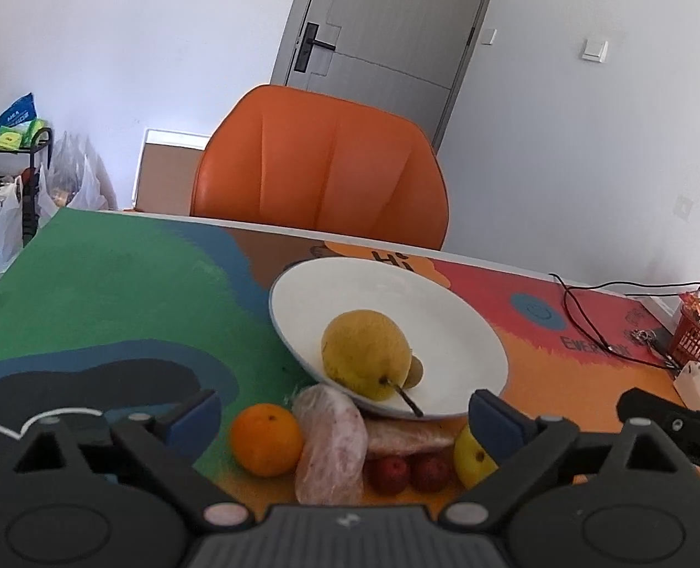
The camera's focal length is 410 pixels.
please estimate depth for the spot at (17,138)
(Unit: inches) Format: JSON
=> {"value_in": 48.2}
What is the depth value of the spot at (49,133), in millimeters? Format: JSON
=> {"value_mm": 1380}
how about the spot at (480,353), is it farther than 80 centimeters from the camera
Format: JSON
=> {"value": false}
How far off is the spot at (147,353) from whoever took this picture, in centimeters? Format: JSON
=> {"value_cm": 26.9}
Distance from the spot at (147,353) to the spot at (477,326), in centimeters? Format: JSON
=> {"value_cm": 28.5}
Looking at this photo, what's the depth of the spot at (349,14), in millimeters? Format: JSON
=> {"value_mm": 1535}
